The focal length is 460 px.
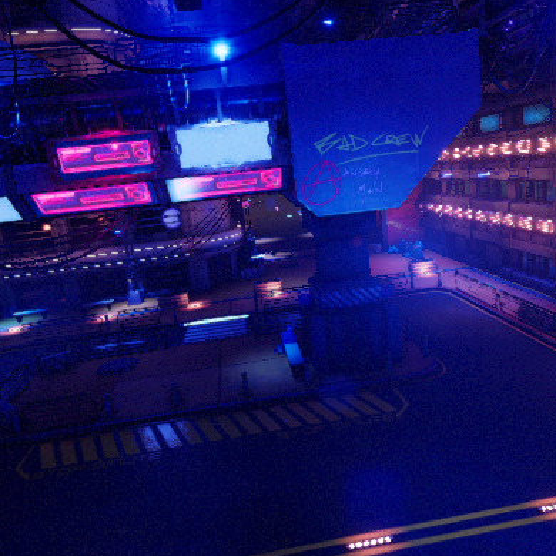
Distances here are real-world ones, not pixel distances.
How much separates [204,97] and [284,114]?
2.99 m

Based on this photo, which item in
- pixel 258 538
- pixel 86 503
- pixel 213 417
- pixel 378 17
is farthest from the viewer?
pixel 378 17

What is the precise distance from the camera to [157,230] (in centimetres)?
3725

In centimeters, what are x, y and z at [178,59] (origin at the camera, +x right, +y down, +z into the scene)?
(-442, -987, 1981)

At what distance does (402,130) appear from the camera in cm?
1648

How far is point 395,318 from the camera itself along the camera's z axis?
20600 mm

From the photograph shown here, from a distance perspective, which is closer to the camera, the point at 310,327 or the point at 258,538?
the point at 258,538

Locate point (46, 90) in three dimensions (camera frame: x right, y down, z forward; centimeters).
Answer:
(-746, -610, 1442)

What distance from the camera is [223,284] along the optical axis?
3996 cm

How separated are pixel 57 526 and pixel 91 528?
1.10m

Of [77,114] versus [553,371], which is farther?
[553,371]

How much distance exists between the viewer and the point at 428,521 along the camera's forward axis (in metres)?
12.4

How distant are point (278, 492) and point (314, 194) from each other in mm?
9891

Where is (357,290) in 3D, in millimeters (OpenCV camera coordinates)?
(3622, 464, 20794)

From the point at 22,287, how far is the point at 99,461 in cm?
2555

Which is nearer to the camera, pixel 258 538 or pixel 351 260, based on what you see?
pixel 258 538

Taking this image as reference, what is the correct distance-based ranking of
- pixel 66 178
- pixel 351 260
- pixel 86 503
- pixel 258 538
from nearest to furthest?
1. pixel 258 538
2. pixel 86 503
3. pixel 66 178
4. pixel 351 260

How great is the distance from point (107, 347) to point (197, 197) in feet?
41.2

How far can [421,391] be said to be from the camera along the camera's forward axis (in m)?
18.8

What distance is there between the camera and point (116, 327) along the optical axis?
1235 inches

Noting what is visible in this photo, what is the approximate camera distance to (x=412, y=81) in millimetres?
16118

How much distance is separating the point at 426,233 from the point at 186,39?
44.1 m

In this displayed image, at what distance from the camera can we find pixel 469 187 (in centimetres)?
3605
